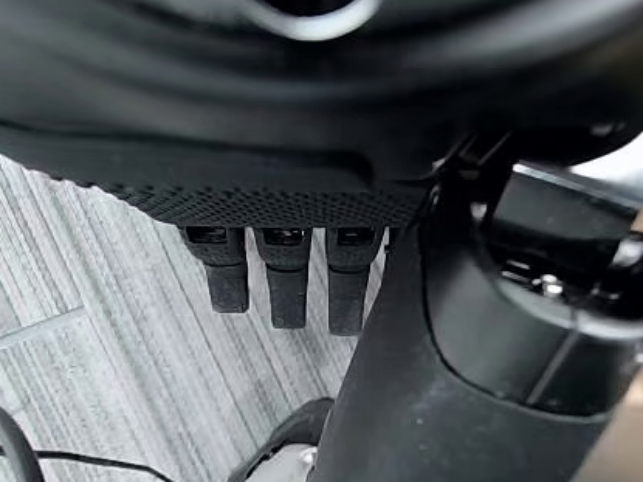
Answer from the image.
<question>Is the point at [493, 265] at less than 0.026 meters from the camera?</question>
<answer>No</answer>
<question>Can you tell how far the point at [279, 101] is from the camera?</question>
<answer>0.053 meters</answer>
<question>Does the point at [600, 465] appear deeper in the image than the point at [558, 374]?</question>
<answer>Yes</answer>
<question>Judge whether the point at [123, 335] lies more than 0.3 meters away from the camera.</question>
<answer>Yes</answer>
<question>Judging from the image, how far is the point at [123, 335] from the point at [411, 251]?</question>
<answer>0.578 meters</answer>
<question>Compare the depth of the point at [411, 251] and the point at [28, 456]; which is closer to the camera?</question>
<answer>The point at [411, 251]</answer>
